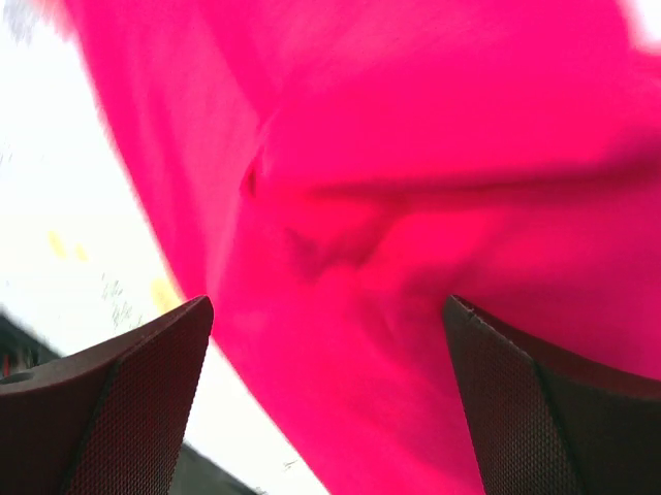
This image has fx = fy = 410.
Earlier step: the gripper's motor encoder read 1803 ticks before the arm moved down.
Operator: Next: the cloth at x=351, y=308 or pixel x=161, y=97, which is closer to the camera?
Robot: cloth at x=351, y=308
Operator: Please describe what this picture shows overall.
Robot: A bright pinkish-red, wrinkled piece of fabric fills much of the view, lying over a pale surface with some blurry yellow marks. Two dark gripper fingers reach in from the bottom corners. A dark area is visible at the lower left, beyond the pale surface.
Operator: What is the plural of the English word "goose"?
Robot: The plural of "goose" is "geese".
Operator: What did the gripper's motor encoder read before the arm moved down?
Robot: It read 1803 ticks.
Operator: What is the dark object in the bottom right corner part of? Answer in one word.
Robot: Gripper
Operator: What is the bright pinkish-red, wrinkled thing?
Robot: It is a piece of cloth.
